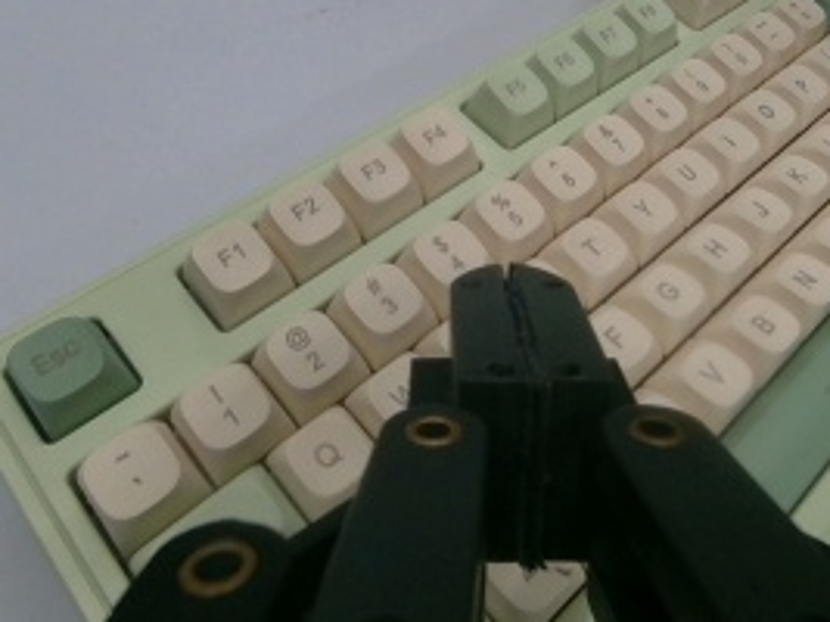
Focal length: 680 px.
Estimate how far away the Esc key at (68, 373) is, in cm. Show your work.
Physical size ≈ 1.9 cm
Opposite edges: (41, 330), (96, 416)
Apparent size = √((96 - 41)² + (416 - 330)²) = 102 px
Distance from the camera = focal length × physical size / apparent size = 680 × 1.9 / 102 = 12.7 cm
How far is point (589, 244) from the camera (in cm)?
15.7
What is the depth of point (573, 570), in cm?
10.9
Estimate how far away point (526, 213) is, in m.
0.16
